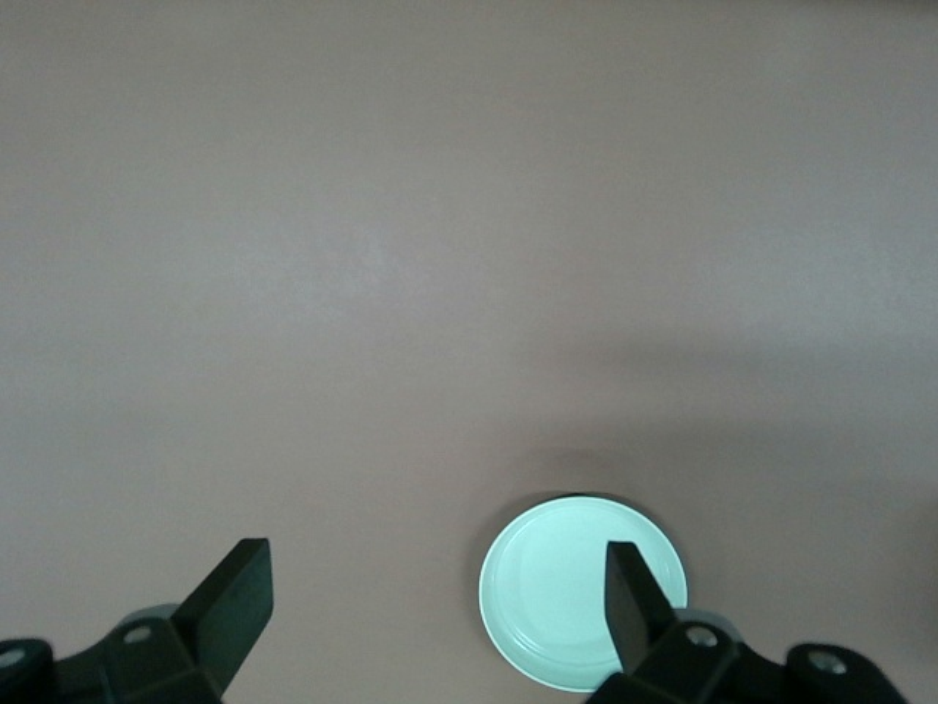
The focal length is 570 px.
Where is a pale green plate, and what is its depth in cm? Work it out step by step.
Location: (543, 580)
Edges: (504, 657), (645, 518)
Size in the image = √((645 − 504)² + (657 − 518)²) = 198 px
Physical size ≈ 18.6 cm
Distance = focal length × physical size ÷ size in the image = 570 × 18.6 ÷ 198 = 53.5 cm
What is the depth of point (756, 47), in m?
0.508
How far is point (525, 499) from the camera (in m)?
0.550
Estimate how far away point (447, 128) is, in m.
0.521
